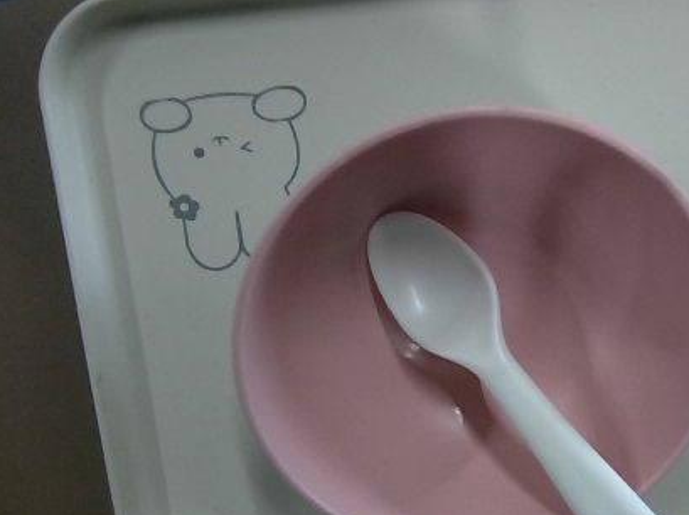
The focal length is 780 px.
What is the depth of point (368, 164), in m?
0.21
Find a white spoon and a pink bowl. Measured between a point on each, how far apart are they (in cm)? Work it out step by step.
White spoon: at (438, 288), depth ≈ 25.8 cm
Pink bowl: at (381, 431), depth ≈ 24.9 cm
Gap across the image ≈ 4.9 cm
Depth gap = 25.8 - 24.9 = 0.9 cm
Total distance = √(gap across the image² + depth gap²) = √(4.9² + 0.9²) = 5.0 cm
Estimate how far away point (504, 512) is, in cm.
24.2
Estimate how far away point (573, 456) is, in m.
0.23
